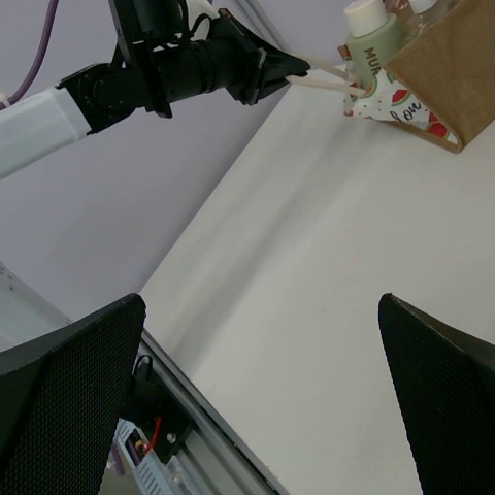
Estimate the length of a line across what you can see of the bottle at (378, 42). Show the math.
Real size ≈ 7.0 cm
Opposite edges: (347, 45), (402, 41)
Apparent size = √((402 − 347)² + (45 − 41)²) = 55 px
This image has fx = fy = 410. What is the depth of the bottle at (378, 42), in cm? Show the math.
Depth = focal length × real size / apparent size = 410 × 7.0 / 55 = 52.2 cm
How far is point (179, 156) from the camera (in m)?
0.898
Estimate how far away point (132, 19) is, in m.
0.407
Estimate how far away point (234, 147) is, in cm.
97.3
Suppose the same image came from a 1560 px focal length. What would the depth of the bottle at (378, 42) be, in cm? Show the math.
Depth = focal length × real size / apparent size = 1560 × 7.0 / 55 = 198.5 cm
